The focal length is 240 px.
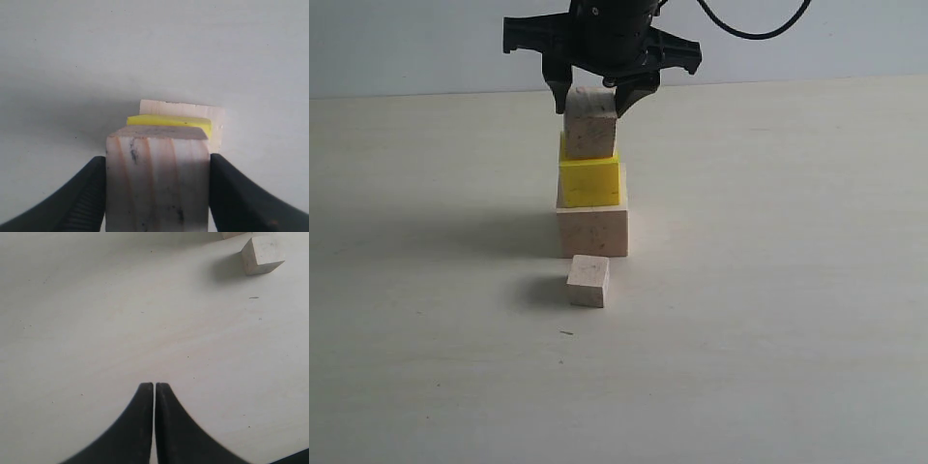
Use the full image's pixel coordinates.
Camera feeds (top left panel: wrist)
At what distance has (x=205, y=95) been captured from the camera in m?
0.30

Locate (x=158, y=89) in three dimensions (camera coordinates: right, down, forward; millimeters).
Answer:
(7, -23, 312)

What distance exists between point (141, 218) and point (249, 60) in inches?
9.39

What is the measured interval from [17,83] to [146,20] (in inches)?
8.45

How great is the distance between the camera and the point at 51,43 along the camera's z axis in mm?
348

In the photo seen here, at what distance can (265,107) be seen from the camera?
0.925 feet

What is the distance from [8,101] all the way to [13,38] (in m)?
0.10

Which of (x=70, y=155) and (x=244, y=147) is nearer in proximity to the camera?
(x=244, y=147)

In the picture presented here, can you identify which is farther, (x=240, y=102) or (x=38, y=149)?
(x=38, y=149)

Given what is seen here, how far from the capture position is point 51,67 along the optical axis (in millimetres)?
348

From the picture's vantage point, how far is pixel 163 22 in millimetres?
311

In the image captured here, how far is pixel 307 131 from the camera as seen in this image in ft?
0.89

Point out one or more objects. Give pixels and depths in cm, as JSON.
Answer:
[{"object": "medium cube", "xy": [158, 179], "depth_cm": 11.0}, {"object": "yellow cube", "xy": [169, 121], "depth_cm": 16.9}, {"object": "large cube", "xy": [218, 126], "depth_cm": 21.5}]

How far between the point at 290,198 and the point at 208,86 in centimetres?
15.9

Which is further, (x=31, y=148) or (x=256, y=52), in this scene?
(x=31, y=148)

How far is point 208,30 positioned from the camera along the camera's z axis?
29.8 cm

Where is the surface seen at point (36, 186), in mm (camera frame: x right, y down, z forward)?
(-171, 117, 352)

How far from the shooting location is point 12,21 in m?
0.36
